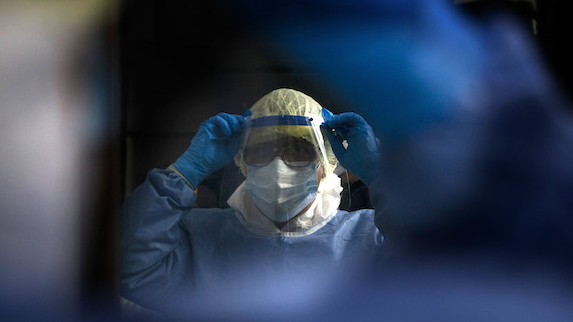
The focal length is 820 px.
[request] Check whether the distance from the camera to the white hairnet cap is below 3 meters.
(1) Yes (2) No
[reply] 1
[request] Which is the more faraway one, the gown sleeve near (156, 239) or the surface at (429, 155)?
(1) the gown sleeve near (156, 239) (2) the surface at (429, 155)
[reply] 1
[request] Distance from the gown sleeve near (156, 239) to the clear face shield near (283, 163)?
(1) 0.2 meters (2) 0.5 meters (3) 1.0 meters (4) 0.3 meters
[reply] 4
